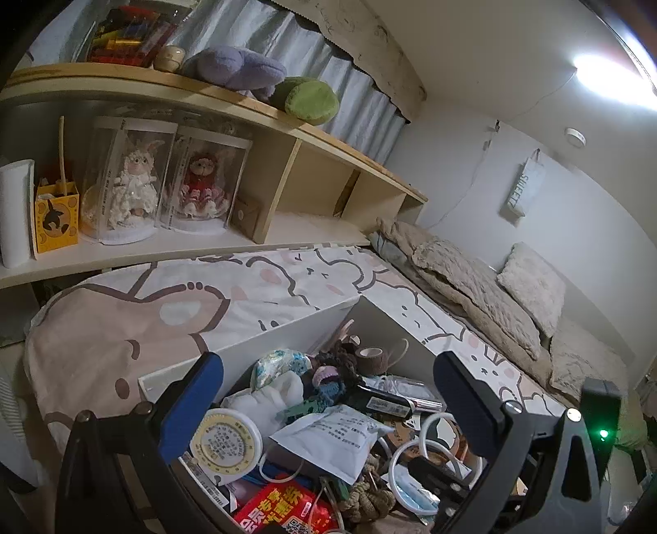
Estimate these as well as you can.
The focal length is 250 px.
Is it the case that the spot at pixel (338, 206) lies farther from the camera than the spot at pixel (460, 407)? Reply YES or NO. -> YES
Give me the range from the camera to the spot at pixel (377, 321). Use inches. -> Around 13.7 in
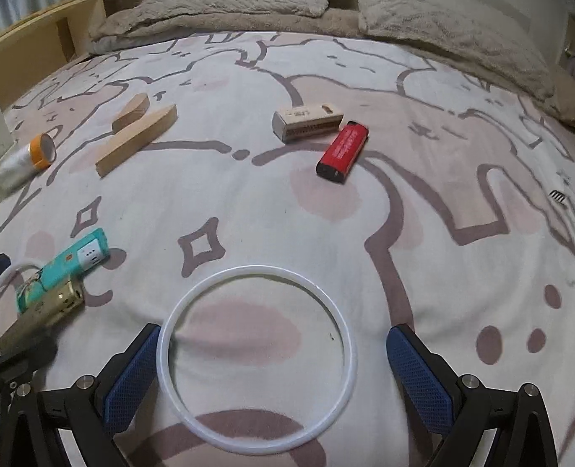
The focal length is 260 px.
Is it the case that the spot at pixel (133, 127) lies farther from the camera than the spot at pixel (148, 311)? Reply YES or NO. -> YES
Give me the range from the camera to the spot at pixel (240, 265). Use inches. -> Around 4.7 in
